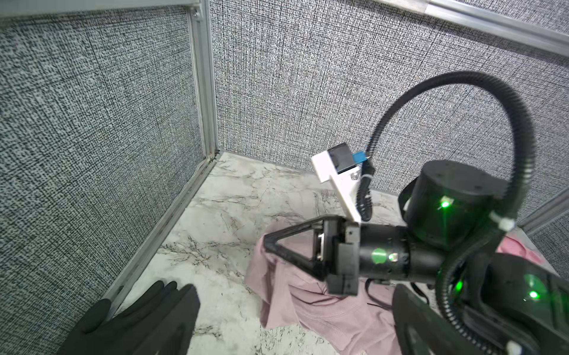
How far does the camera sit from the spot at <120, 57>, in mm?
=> I'd estimate 326 mm.
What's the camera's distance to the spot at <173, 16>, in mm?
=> I'd say 420 mm.
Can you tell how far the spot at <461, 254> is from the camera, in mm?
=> The depth is 174 mm.
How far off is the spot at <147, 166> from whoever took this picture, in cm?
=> Around 44.3 cm.
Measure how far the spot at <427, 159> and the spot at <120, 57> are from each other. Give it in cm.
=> About 80.9 cm apart.
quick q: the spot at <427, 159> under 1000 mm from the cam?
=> Yes.
